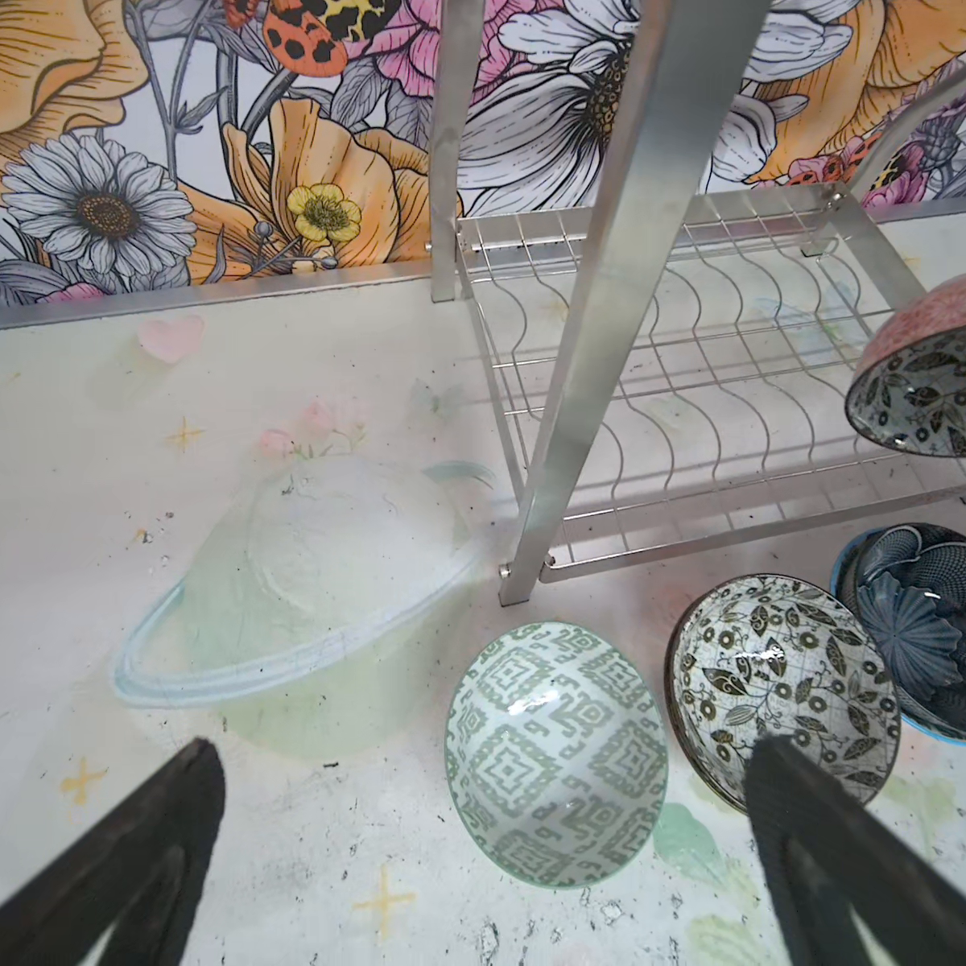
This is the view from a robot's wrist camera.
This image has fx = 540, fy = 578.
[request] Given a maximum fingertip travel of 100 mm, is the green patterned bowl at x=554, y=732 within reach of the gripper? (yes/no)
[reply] no
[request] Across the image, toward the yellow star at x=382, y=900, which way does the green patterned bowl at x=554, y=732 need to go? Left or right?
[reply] left
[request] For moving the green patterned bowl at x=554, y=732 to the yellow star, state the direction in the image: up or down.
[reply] down
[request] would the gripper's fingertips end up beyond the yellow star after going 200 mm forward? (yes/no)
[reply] yes
